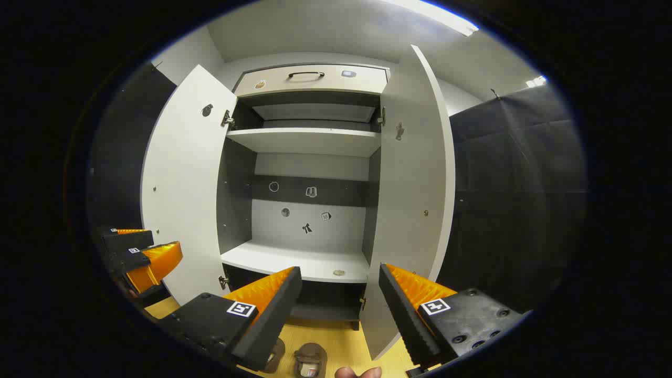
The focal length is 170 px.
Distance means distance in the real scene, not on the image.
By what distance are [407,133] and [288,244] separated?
646 millimetres

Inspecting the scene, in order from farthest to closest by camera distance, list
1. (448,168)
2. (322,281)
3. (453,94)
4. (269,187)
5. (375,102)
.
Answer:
1. (453,94)
2. (269,187)
3. (375,102)
4. (322,281)
5. (448,168)

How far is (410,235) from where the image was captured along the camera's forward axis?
0.23 m

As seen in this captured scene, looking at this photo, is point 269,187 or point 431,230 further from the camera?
point 269,187

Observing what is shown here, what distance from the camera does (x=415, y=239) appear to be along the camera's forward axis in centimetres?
20.8

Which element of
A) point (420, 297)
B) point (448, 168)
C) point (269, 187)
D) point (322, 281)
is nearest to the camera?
point (420, 297)

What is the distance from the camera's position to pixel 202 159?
1.044 ft

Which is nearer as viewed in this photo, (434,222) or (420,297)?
(420,297)

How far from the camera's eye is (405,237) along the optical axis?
24.1 cm

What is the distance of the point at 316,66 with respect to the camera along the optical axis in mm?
398

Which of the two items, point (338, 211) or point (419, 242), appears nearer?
point (419, 242)

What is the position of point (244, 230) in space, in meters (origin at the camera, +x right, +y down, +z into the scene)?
(-0.385, 0.176, 0.608)

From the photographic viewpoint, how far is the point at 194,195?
0.995 ft

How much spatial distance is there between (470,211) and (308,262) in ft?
3.13

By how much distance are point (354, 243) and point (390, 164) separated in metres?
0.47

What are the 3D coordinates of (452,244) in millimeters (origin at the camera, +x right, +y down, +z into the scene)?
(763, 384, 879)

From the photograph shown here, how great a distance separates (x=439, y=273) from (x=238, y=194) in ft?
4.36

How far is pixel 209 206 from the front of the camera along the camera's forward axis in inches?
14.56

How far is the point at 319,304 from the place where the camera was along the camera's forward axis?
488mm

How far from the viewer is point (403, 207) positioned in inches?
10.38

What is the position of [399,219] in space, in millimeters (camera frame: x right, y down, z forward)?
(108, 51, 275)

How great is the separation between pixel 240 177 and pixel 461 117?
142.2cm

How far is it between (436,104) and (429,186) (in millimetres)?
122
